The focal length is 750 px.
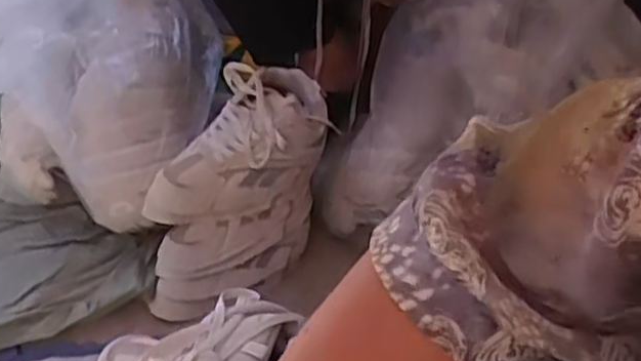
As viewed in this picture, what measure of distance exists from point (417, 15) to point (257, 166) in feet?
1.21

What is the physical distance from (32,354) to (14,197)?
241 mm

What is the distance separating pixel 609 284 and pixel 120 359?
1.625 feet

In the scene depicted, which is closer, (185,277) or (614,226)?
(614,226)

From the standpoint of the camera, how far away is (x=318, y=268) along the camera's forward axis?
1.08 m

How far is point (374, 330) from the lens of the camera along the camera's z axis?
0.971 ft

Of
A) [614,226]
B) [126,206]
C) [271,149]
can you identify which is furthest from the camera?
[126,206]

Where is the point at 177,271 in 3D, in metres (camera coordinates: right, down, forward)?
(-0.183, 0.116, 0.982)

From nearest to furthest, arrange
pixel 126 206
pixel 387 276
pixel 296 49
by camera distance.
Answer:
1. pixel 387 276
2. pixel 126 206
3. pixel 296 49

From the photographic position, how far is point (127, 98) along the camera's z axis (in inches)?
41.04

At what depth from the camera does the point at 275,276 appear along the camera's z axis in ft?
3.37

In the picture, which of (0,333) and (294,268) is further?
(294,268)

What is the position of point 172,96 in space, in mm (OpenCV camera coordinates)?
(-215, -122, 1104)

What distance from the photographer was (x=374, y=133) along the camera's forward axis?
108.0cm

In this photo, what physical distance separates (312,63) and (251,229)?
16.32 inches

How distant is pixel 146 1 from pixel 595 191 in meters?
1.04

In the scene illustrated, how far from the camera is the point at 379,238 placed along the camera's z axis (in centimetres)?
31.8

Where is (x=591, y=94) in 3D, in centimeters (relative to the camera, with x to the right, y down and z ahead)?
(10.4, -3.3, 28.3)

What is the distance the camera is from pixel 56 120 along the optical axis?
1.03 metres

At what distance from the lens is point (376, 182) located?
1.03m

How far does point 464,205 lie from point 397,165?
0.75 m

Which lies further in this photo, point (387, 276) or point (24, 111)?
point (24, 111)

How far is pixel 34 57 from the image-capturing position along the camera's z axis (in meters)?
1.04
